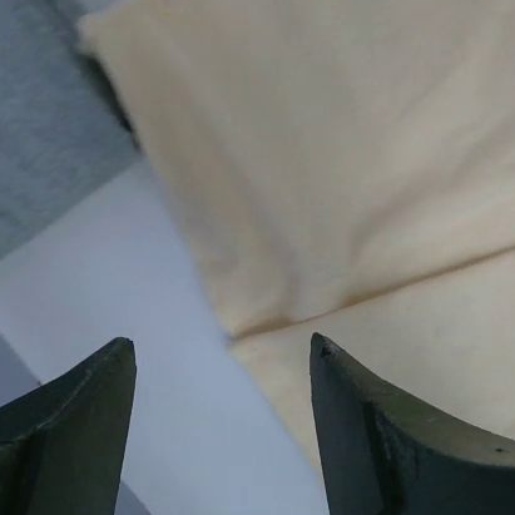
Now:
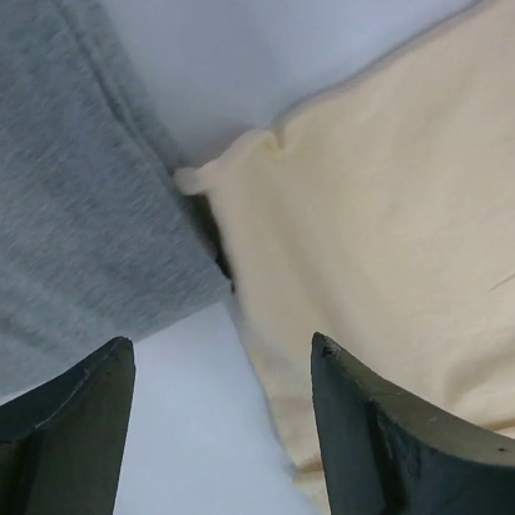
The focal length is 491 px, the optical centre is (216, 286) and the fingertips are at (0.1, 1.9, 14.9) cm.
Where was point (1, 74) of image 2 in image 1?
out of view
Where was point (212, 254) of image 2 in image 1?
[109, 105]
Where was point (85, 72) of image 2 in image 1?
out of view
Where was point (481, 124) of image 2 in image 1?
out of view
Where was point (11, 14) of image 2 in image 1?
out of view
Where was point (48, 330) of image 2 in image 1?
out of view
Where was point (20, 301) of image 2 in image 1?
out of view
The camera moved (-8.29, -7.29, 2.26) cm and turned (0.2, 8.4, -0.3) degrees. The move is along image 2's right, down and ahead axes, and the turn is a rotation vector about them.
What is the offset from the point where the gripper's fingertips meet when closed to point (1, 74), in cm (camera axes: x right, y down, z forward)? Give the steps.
Same point in image 1: out of view, so can't triangulate
Depth: about 18.9 cm
Right of the camera: about -8.4 cm
Down from the camera: about -8.3 cm
Offset = (right, down, depth) - fingertips = (-8.4, -8.3, 18.9) - (0.1, 1.9, 14.9) = (-8.5, -10.2, 4.0) cm
Is that point where the fingertips would close? no
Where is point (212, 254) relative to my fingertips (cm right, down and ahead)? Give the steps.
Same point in image 1: (109, 105)
Lens distortion: small
With the camera's turn undone = (109, 105) rotated by (-0.2, -8.4, 0.3) degrees = (32, 98)
Parallax in x = 32 - 212 = -180 px
Pixels from centre = 32 - 216 = -184 px
Depth = (focal length * move right - pixels from centre * move ahead) / parallax = (491 * (-8.29) - (-184) * 2.26) / (-180) = (-4070.39 - (-415.84)) / (-180) = -3654.55 / (-180) = 20.3 cm
Right of the camera = (x - centre x) * depth / focal length = (212 - 216) * 20.3 / 491 = -0.2 cm
Down from the camera = (y - centre y) * depth / focal length = (254 - 286) * 20.3 / 491 = -1.3 cm
Offset = (right, down, depth) - fingertips = (-0.2, -1.3, 20.3) - (0.1, 1.9, 14.9) = (-0.3, -3.2, 5.4) cm
Is that point where the fingertips would close? no
